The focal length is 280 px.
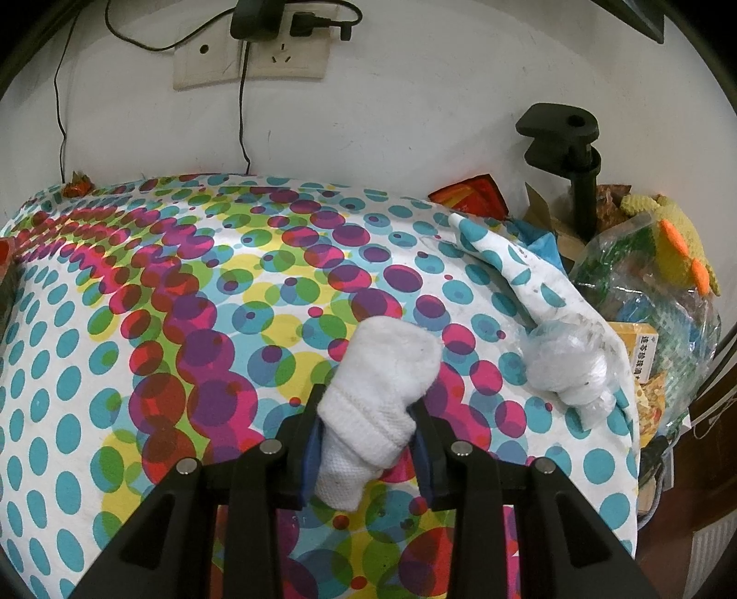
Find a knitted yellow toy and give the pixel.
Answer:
(677, 243)

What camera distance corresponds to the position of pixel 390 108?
217mm

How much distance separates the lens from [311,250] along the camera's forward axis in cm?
20.0

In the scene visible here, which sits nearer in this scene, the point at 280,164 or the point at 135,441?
the point at 135,441

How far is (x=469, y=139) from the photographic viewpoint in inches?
9.17

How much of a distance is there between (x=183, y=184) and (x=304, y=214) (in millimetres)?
165

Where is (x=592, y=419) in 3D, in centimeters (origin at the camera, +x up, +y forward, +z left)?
(-6.3, 12.6, -14.4)

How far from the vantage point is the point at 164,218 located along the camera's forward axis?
0.20 meters

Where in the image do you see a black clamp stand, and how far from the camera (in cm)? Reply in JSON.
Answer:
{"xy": [580, 174], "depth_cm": 17.4}

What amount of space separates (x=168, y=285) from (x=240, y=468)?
0.15 metres

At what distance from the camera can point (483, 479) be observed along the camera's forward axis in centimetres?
6.1

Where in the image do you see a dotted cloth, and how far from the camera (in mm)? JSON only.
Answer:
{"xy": [184, 300], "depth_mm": 152}

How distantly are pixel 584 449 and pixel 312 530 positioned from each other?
165 mm

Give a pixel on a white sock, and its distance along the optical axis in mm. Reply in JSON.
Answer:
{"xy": [377, 396], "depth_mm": 89}

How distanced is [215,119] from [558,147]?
0.35 m

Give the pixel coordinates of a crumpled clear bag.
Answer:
[569, 368]

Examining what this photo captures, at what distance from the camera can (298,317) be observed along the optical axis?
15.9 centimetres

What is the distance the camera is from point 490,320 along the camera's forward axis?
0.601 ft

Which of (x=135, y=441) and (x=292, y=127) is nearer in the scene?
(x=135, y=441)

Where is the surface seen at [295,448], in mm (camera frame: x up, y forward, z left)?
(-39, 77, 20)

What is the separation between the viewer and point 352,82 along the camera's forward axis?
197mm

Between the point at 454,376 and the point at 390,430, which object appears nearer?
the point at 390,430
